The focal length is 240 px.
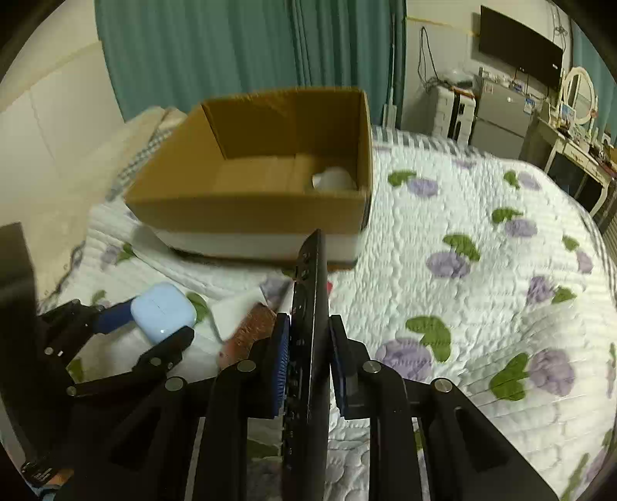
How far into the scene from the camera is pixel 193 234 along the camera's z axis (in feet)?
0.650

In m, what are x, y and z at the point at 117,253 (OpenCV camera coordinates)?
(-0.253, -0.008, 0.241)

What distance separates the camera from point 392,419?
0.165ft

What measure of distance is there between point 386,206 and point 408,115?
1.877 metres

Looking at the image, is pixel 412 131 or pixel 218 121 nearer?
pixel 218 121

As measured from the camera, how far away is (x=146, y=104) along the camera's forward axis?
2.364ft

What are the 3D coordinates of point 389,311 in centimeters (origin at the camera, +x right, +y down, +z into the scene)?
(7.2, 4.7, 20.0)

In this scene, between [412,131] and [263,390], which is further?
[412,131]

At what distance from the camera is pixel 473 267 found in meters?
0.197

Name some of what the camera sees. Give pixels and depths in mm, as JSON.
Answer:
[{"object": "open cardboard box", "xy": [250, 208], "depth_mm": 160}, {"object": "black remote", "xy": [309, 327], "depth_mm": 99}]

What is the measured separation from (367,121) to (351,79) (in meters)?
1.972

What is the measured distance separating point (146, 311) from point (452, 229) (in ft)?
0.999

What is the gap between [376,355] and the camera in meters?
0.178

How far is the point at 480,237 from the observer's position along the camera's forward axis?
215 mm

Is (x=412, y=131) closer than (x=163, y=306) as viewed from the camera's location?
No

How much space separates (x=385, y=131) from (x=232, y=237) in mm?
337

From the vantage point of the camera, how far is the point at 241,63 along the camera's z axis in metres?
1.069

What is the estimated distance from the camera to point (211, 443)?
4.2 cm
